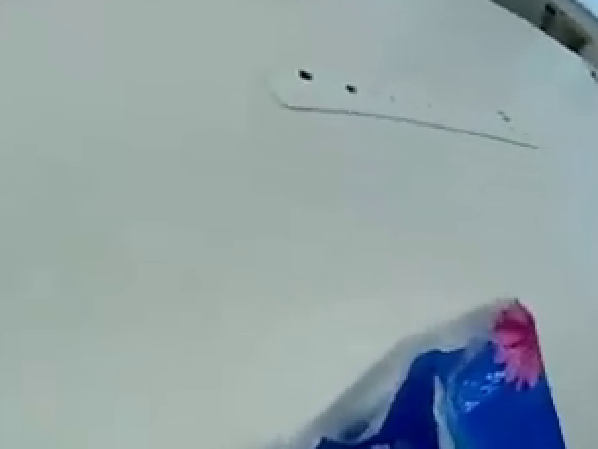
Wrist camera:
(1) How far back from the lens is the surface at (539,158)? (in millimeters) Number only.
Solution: 374
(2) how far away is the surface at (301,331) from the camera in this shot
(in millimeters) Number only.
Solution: 167
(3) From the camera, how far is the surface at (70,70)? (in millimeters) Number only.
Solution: 224
